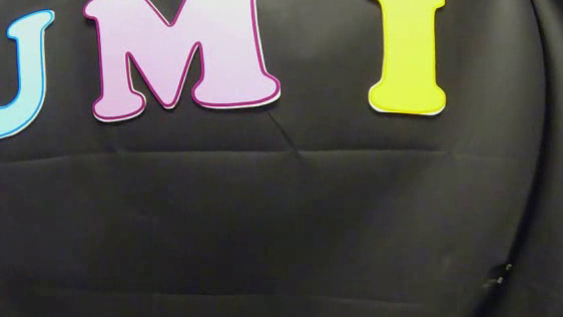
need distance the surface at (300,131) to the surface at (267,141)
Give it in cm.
6.0 centimetres
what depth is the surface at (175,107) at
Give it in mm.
555 millimetres
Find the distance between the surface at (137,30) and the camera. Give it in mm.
518 millimetres
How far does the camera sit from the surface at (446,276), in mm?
619 millimetres
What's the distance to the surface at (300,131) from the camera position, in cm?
57.0 centimetres
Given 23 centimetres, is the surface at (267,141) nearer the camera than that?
no
